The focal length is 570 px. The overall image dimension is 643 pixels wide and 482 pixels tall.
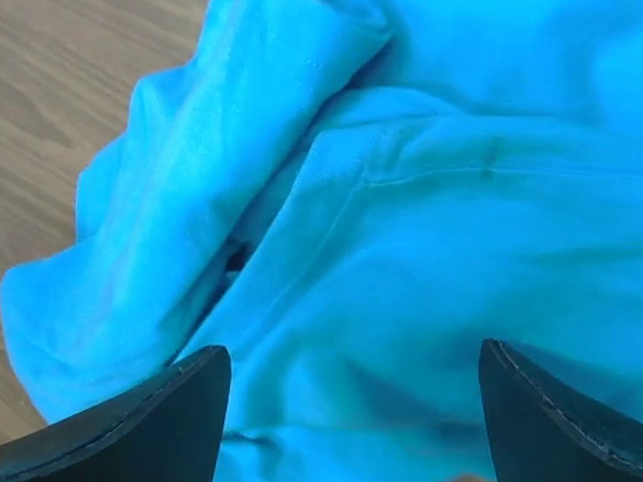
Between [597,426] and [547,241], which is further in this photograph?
[547,241]

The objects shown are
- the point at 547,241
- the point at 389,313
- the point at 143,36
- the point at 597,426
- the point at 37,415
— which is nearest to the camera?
the point at 597,426

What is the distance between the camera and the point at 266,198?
0.179 meters

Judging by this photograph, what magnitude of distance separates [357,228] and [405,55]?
50mm

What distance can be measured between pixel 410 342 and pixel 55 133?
0.210m

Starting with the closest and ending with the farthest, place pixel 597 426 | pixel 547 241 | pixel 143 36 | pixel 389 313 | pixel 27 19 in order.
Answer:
pixel 597 426
pixel 547 241
pixel 389 313
pixel 143 36
pixel 27 19

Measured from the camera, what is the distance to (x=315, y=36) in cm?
15.2

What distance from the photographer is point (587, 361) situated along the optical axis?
0.478ft

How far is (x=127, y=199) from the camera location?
9.14 inches

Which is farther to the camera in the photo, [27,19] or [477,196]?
[27,19]

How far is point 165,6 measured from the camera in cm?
25.0

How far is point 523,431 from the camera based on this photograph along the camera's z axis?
10.4 centimetres

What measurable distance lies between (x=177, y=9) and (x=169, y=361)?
14.4cm

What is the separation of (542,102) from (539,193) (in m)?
0.026

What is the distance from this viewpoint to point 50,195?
0.291 metres

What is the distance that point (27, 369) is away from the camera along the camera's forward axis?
236 millimetres

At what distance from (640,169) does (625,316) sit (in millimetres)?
38

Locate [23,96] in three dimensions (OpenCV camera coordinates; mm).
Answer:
(-144, -69, 292)

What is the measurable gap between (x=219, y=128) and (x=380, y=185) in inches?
1.93

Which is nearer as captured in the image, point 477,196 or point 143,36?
point 477,196

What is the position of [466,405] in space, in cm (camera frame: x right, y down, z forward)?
(4.5, 5.1, 17.0)

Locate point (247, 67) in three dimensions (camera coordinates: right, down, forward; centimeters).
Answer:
(-2.0, -4.7, 16.0)

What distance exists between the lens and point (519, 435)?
10.6 centimetres
